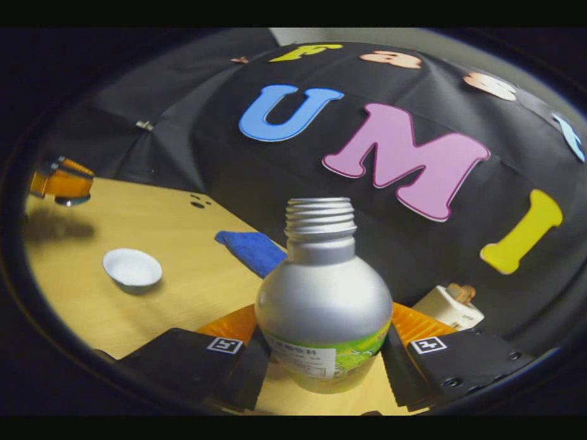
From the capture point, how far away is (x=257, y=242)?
488 mm

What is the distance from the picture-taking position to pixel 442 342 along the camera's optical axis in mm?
47

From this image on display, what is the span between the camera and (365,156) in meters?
0.41

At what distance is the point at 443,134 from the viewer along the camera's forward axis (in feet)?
1.01

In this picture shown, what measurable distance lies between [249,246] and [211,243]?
9.3 centimetres

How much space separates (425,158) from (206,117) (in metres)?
0.74

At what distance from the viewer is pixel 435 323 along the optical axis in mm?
70

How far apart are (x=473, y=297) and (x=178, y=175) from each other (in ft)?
3.86

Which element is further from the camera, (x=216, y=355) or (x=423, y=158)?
(x=423, y=158)

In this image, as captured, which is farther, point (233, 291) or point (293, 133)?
point (293, 133)

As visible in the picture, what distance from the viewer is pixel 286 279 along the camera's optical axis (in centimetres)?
8.6

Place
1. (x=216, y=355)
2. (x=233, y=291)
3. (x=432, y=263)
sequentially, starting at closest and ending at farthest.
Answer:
(x=216, y=355)
(x=233, y=291)
(x=432, y=263)

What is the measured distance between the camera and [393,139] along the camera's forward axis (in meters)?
0.37

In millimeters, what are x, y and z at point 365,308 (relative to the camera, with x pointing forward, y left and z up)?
(72, -30, -44)

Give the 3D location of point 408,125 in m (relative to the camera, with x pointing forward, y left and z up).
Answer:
(0.341, -0.259, 0.274)

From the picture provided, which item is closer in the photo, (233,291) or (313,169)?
(233,291)

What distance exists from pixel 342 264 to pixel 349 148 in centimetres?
41.6

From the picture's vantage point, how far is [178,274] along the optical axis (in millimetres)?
256

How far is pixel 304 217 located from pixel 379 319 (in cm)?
6.5

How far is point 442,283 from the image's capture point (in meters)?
0.36

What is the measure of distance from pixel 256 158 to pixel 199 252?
0.35 meters

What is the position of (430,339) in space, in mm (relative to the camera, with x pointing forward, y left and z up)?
(53, -62, -63)

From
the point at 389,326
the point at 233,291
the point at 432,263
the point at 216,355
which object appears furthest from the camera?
the point at 432,263
